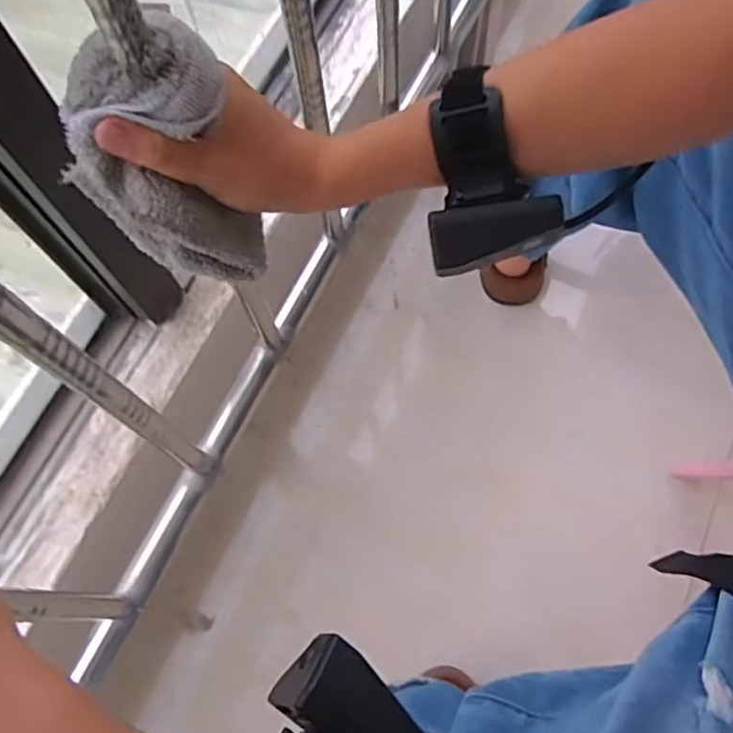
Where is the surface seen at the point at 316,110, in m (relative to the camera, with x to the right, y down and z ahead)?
(-0.034, -0.176, 0.459)

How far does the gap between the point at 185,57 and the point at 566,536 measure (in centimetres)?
63.7

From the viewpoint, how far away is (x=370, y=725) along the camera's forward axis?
0.731ft

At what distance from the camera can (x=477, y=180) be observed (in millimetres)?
331

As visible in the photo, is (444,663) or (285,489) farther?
(285,489)

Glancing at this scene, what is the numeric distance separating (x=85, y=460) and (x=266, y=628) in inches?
11.13

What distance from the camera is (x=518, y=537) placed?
746mm

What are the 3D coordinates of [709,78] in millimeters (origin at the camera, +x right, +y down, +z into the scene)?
(148, -124, 277)

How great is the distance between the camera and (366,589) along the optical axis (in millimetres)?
733

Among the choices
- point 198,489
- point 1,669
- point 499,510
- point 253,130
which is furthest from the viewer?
point 499,510

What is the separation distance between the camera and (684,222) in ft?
1.621

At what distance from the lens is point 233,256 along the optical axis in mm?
351

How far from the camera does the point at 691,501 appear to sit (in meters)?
0.717

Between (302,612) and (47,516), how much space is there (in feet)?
0.970

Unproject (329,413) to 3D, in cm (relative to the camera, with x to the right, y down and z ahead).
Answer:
(-4.4, 5.7, 79.6)

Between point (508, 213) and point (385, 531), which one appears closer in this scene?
point (508, 213)

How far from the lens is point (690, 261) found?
0.506 m

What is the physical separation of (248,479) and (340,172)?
496 millimetres

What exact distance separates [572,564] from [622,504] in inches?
3.58

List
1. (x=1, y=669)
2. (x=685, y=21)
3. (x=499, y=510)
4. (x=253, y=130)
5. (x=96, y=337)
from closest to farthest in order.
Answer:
1. (x=1, y=669)
2. (x=685, y=21)
3. (x=253, y=130)
4. (x=96, y=337)
5. (x=499, y=510)

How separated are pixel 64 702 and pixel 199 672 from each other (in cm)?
55.3

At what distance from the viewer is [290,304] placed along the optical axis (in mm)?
588

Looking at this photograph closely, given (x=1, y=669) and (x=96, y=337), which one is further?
(x=96, y=337)
